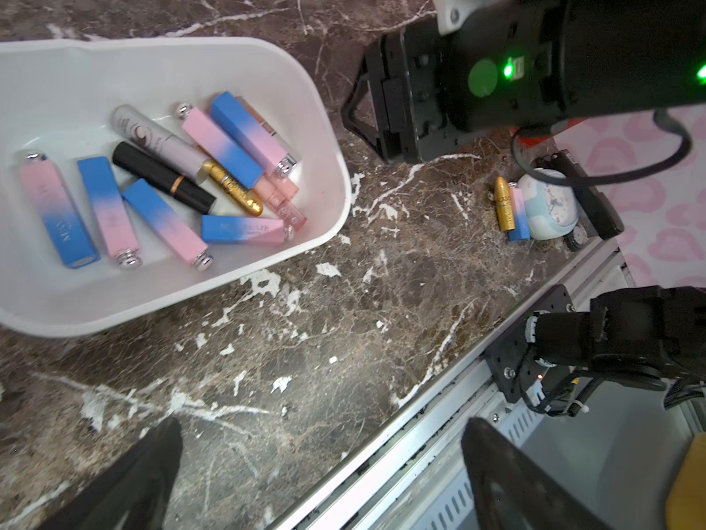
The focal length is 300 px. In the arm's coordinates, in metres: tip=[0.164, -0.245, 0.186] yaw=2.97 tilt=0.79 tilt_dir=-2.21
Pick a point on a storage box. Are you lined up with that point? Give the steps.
Storage box: at (7, 98)
Where the gripper would land if lowered straight down: (235, 371)
Error right in the image ≈ -0.158 m
Error up in the image ≈ 0.167 m
Image right, in the arm's axes = (cos(yaw), sin(yaw)) = (cos(2.97), sin(2.97)) = (-0.985, 0.171)
Image up, in the arm's axes = (-sin(yaw), cos(yaw)) = (-0.171, -0.985)
Move = error right × image right + error up × image up = -0.158 × (-0.985, 0.171) + 0.167 × (-0.171, -0.985) = (0.127, -0.192) m
Goal = tip + move = (0.164, -0.245) + (0.127, -0.192) = (0.291, -0.437) m
Distance to move = √(0.127² + (-0.192)²) = 0.230 m
Lined up (within 0.02 m)? 0.230 ≥ 0.02, so no
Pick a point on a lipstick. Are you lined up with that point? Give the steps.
Lipstick: at (130, 159)
Where the gripper would land if lowered straight down: (235, 371)
Error right in the image ≈ -0.091 m
Error up in the image ≈ 0.153 m
Image right, in the arm's axes = (cos(yaw), sin(yaw)) = (cos(2.97), sin(2.97)) = (-0.985, 0.171)
Image up, in the arm's axes = (-sin(yaw), cos(yaw)) = (-0.171, -0.985)
Move = error right × image right + error up × image up = -0.091 × (-0.985, 0.171) + 0.153 × (-0.171, -0.985) = (0.063, -0.166) m
Goal = tip + move = (0.164, -0.245) + (0.063, -0.166) = (0.227, -0.411) m
Distance to move = √(0.063² + (-0.166)²) = 0.178 m
Lined up (within 0.02 m)? 0.178 ≥ 0.02, so no
